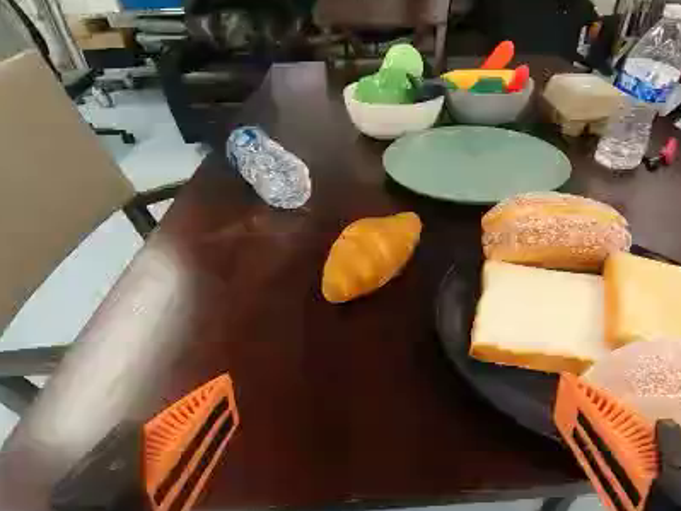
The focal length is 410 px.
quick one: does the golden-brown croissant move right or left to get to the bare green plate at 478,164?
right

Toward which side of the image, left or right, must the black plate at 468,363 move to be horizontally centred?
left

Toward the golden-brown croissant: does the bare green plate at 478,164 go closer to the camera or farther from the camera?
closer

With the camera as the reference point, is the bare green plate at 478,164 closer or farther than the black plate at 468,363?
farther

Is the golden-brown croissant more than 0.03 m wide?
yes

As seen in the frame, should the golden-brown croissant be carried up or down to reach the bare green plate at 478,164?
up

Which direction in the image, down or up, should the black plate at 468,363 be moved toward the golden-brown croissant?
up

